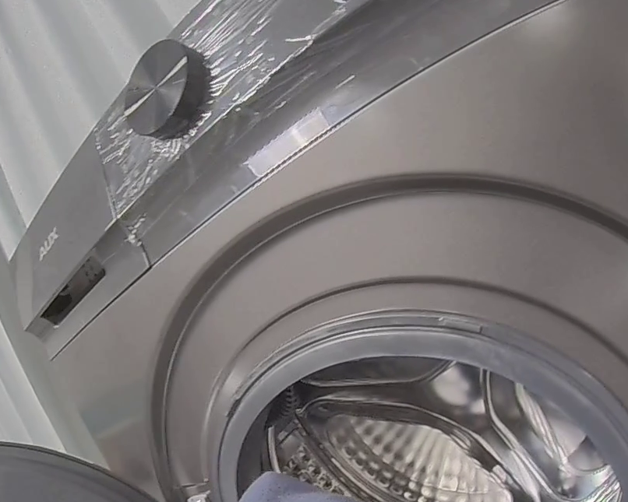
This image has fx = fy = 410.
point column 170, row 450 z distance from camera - 31.8 centimetres.
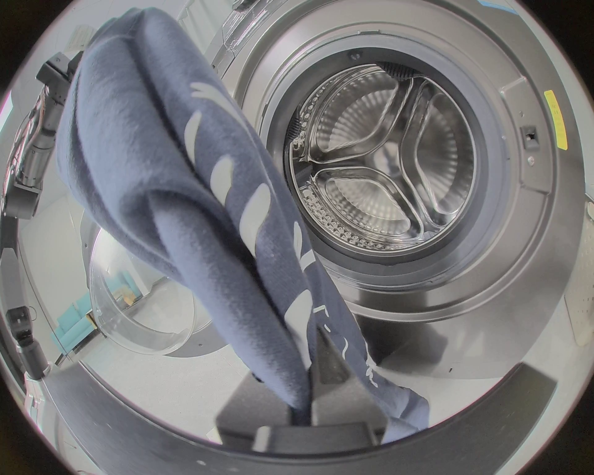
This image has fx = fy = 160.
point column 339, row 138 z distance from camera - 42.1 centimetres.
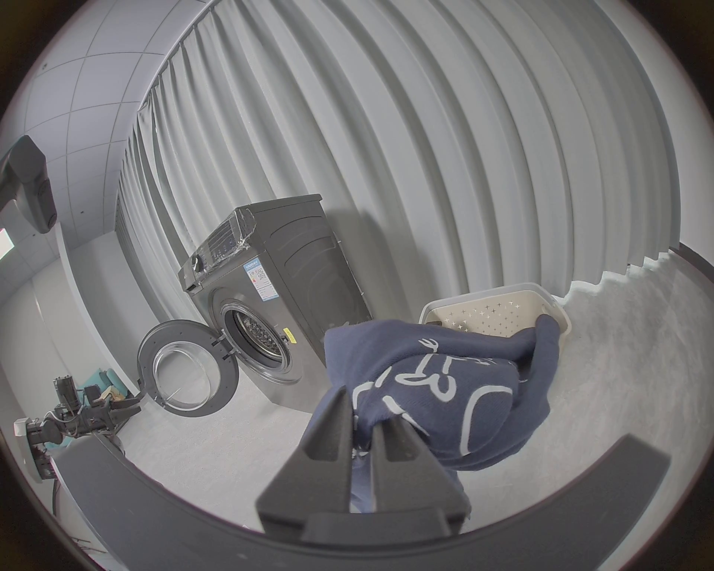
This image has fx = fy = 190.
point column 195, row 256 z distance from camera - 51.8 centimetres.
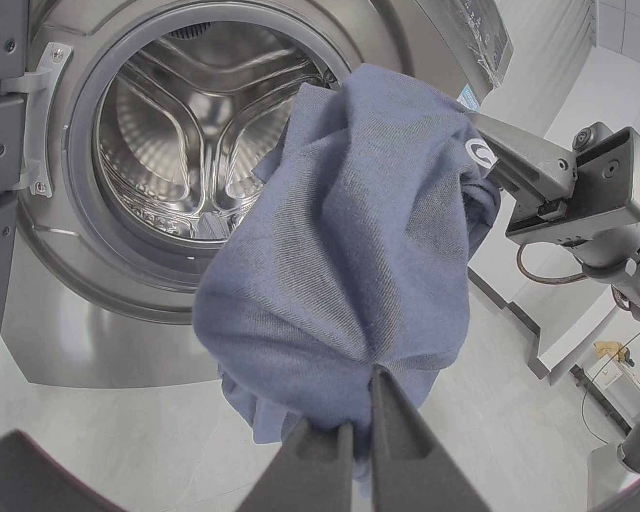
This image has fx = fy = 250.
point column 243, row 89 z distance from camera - 41.6 centimetres.
